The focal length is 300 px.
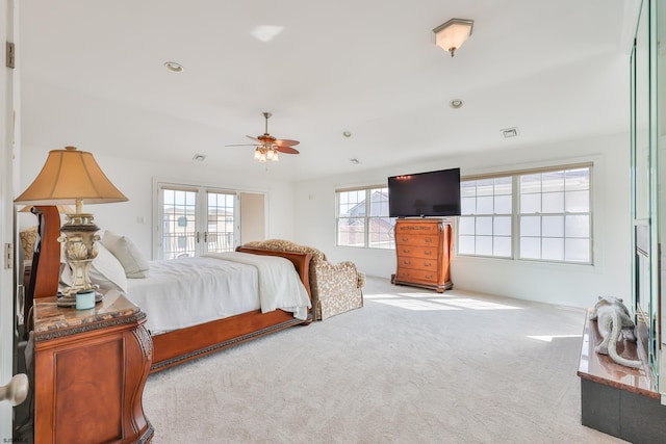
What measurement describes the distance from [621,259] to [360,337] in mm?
3548

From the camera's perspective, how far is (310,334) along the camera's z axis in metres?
3.27

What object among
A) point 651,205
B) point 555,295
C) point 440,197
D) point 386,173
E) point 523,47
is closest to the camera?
point 651,205

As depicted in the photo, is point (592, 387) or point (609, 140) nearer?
point (592, 387)

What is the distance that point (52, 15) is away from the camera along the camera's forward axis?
7.83ft

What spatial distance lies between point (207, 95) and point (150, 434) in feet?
11.8

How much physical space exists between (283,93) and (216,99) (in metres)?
0.91

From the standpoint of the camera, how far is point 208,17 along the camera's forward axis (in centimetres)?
236

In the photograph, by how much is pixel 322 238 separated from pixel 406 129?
144 inches

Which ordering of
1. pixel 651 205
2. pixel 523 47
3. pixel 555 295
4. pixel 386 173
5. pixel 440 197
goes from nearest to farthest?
pixel 651 205 < pixel 523 47 < pixel 555 295 < pixel 440 197 < pixel 386 173

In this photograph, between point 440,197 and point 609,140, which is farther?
point 440,197

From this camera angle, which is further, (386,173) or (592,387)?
(386,173)

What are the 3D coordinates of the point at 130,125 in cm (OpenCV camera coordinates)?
(-308, -147, 463)

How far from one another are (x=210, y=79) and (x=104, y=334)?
2.97 m

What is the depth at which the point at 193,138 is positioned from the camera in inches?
210

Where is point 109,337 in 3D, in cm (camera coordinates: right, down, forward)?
(-95, 49, 129)

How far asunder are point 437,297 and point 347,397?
121 inches

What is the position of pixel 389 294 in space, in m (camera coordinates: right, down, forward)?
(0.93, 1.20, 5.01)

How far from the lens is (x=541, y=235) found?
459 cm

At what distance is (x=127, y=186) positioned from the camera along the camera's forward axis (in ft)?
17.6

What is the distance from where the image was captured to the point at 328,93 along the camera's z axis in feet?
12.3

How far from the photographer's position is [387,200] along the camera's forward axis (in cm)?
646

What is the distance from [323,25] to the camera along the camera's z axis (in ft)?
8.03
